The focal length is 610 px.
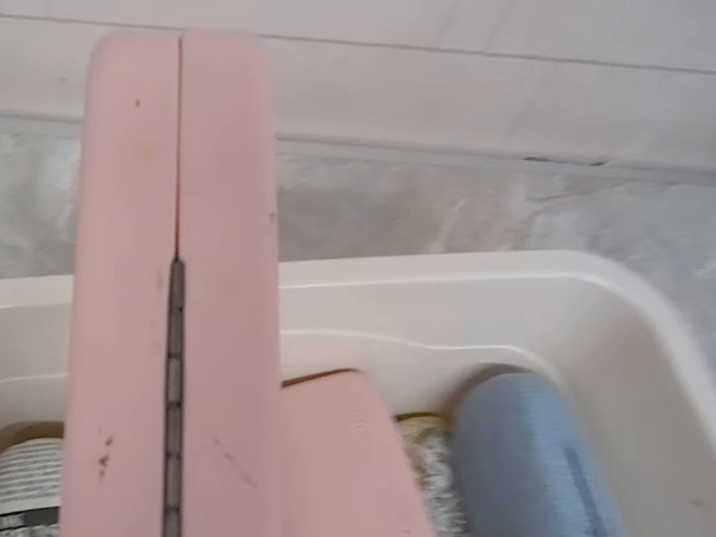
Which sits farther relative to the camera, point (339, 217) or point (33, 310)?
point (339, 217)

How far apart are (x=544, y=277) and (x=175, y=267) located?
0.779 feet

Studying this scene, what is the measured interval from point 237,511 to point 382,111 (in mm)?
526

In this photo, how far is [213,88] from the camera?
9.9 centimetres

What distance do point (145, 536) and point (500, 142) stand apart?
1.851 feet

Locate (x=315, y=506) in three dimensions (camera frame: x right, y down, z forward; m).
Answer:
(-0.017, 0.092, 0.253)

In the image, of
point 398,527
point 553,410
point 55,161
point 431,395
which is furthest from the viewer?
point 55,161

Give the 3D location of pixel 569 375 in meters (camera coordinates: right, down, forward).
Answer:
(0.092, 0.050, 0.333)

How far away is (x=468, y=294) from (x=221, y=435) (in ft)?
0.747

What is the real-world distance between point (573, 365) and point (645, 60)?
0.329 m

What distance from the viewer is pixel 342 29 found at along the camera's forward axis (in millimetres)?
513

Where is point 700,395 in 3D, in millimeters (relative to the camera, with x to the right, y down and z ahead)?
(126, 50, 295)

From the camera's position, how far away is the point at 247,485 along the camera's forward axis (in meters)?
0.075

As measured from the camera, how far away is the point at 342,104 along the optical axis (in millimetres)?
565

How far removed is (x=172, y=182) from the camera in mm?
90

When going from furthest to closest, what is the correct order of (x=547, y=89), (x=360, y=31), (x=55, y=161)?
1. (x=547, y=89)
2. (x=360, y=31)
3. (x=55, y=161)

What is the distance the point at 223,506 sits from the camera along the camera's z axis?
7.3cm

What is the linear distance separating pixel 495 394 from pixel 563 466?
4.0cm

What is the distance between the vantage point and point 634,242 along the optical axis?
582mm

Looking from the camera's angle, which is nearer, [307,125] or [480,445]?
[480,445]

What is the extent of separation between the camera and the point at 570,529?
0.288m

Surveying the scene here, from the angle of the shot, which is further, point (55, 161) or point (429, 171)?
point (429, 171)

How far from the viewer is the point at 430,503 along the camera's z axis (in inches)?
12.65
